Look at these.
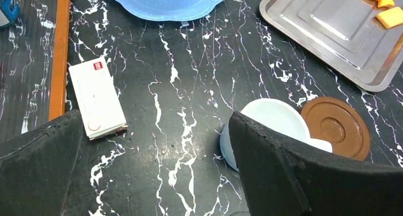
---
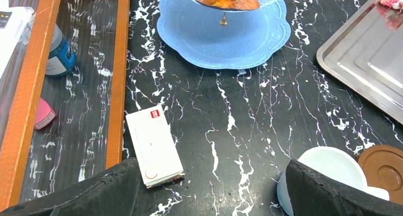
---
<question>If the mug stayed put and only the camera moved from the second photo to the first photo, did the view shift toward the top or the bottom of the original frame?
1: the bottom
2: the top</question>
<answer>1: the bottom</answer>
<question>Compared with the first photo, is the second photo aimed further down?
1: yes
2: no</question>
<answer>2: no</answer>
